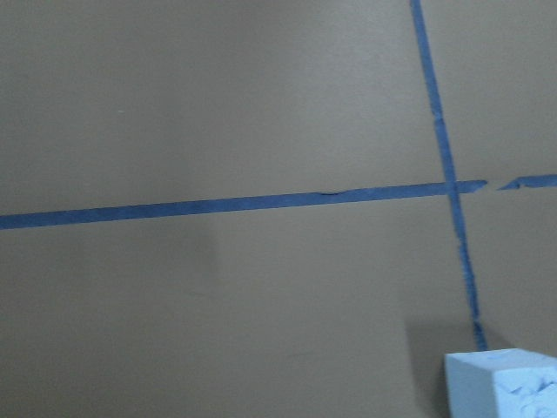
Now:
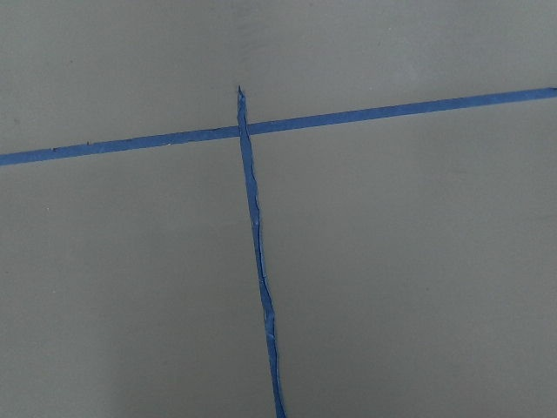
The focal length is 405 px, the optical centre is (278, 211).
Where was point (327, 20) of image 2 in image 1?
[122, 98]
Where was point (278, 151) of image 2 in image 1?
[49, 252]
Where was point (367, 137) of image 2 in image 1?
[159, 237]
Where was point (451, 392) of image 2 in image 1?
out of view
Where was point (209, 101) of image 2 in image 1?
out of view
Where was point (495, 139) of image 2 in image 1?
[313, 241]
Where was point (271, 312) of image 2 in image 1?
out of view
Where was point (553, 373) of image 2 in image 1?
out of view
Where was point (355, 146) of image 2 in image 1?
[143, 248]
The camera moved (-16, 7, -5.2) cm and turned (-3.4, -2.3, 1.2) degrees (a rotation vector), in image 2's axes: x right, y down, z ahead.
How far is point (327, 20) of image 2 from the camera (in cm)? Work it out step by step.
Match in image 1: (122, 98)
Lens distortion: small
Without the rotation = (122, 98) rotated by (3.4, 2.3, -1.2) degrees = (135, 77)
Disparity in x = 135 - 327 = -192 px
Pixels from centre = 135 - 278 = -143 px
Depth = (focal length * move right - pixels from centre * move ahead) / disparity = (405 * (-16) - (-143) * (-5.2)) / (-192) = (-6480 - 743.6) / (-192) = -7223.6 / (-192) = 37.6 cm
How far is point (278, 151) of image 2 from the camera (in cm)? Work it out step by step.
Match in image 1: (49, 252)
Lens distortion: small
Without the rotation = (49, 252) rotated by (3.4, 2.3, -1.2) degrees = (72, 232)
Disparity in x = 72 - 278 = -206 px
Pixels from centre = 72 - 278 = -206 px
Depth = (focal length * move right - pixels from centre * move ahead) / disparity = (405 * (-16) - (-206) * (-5.2)) / (-206) = (-6480 - 1071.2) / (-206) = -7551.2 / (-206) = 36.7 cm
